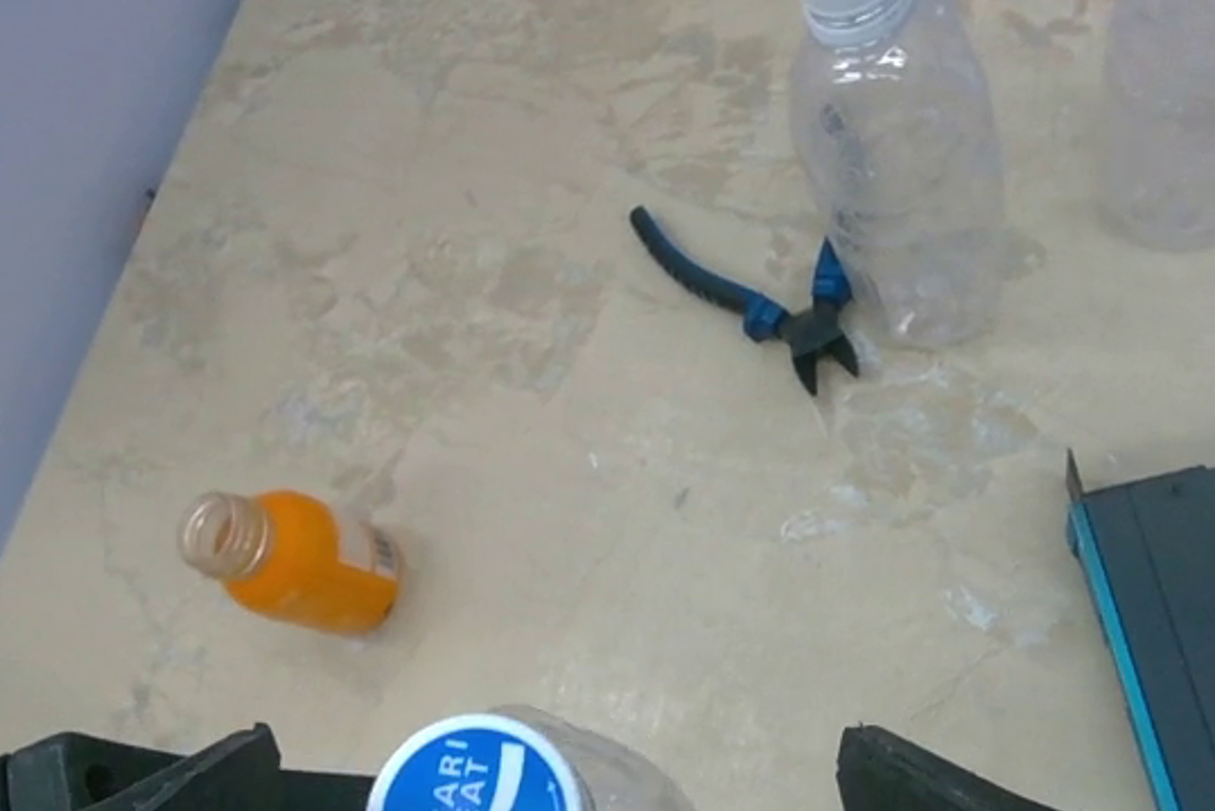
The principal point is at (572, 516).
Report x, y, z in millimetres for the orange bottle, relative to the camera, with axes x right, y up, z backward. (-127, -24, -467)
